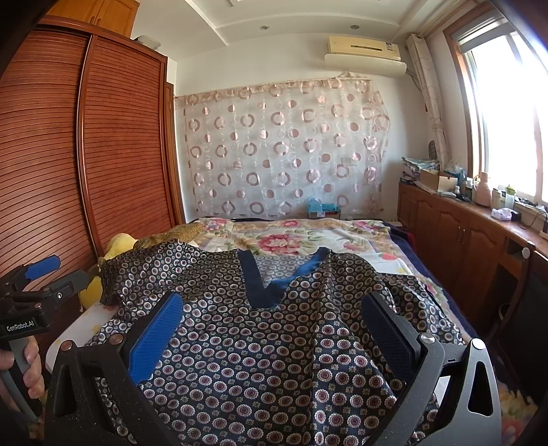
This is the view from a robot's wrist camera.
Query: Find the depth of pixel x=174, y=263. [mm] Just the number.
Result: 446
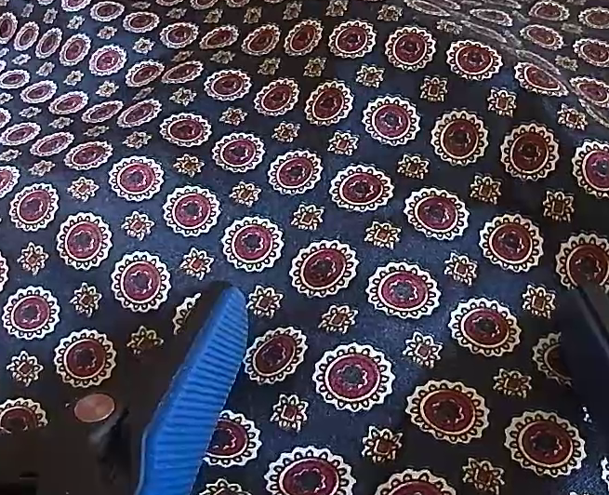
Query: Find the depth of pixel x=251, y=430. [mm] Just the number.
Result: 129
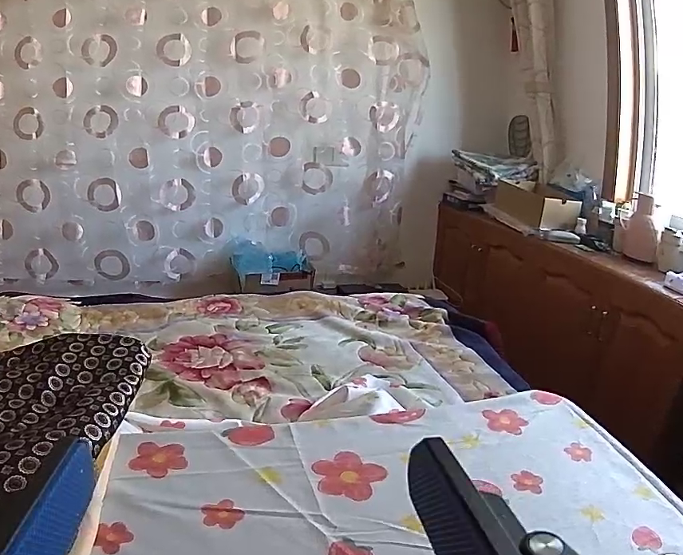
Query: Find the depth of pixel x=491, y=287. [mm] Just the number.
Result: 2048
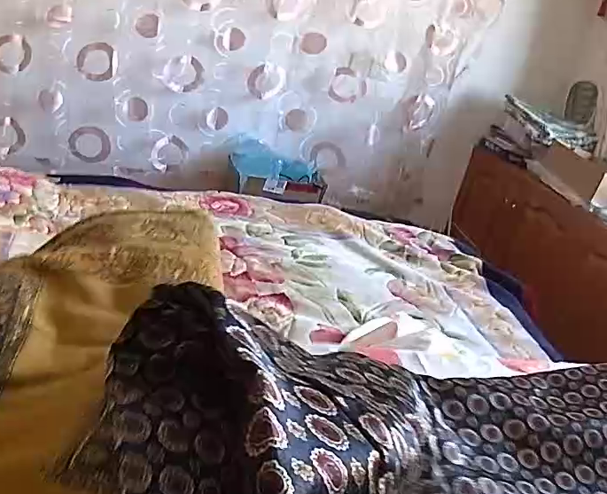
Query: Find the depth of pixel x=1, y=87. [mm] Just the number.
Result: 1706
